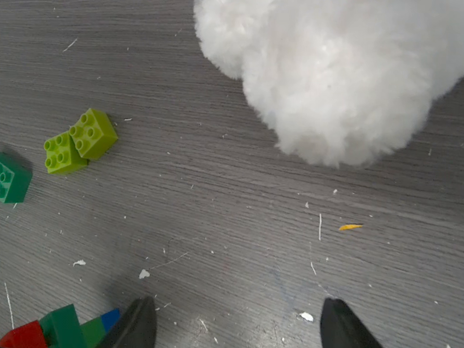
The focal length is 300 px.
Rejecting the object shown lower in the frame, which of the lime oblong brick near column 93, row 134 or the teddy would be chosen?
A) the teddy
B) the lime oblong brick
A
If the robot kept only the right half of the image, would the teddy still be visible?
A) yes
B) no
A
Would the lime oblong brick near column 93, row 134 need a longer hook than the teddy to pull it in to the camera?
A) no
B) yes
B
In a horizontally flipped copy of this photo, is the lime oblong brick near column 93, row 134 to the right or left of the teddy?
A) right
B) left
A
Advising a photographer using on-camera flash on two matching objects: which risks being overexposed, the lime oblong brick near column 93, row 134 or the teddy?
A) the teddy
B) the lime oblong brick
A
